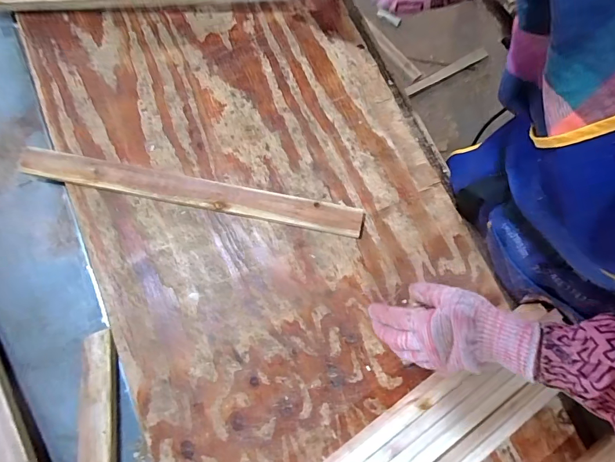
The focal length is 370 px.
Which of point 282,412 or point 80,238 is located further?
point 80,238

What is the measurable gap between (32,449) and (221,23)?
0.66 meters

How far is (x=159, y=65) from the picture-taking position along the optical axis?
22.64 inches

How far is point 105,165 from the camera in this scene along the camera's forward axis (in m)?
0.52

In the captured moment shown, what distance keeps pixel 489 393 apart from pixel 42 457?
1.853 ft

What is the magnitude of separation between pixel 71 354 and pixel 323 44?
585 mm

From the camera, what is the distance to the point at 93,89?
1.842 ft

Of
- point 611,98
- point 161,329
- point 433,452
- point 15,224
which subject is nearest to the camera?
point 611,98

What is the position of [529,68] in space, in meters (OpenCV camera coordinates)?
(0.149, -0.109, 0.248)

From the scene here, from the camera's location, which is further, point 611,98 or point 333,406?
point 333,406

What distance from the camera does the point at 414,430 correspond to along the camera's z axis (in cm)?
43.5

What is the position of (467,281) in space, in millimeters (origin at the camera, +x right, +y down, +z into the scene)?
(224, 71, 515)

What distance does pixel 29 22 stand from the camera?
1.925 feet

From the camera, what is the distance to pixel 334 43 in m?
0.59

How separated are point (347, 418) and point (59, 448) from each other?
0.37 metres

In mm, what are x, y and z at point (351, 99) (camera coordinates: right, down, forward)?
(68, -202, 568)

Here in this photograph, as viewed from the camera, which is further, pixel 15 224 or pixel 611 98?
pixel 15 224

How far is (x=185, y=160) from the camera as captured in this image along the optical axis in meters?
0.55

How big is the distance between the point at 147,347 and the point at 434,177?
466 millimetres

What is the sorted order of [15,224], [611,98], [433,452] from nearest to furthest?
[611,98] < [433,452] < [15,224]

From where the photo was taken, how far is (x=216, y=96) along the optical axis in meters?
0.56

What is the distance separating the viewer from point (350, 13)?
23.94 inches

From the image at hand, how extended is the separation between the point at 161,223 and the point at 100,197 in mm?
96
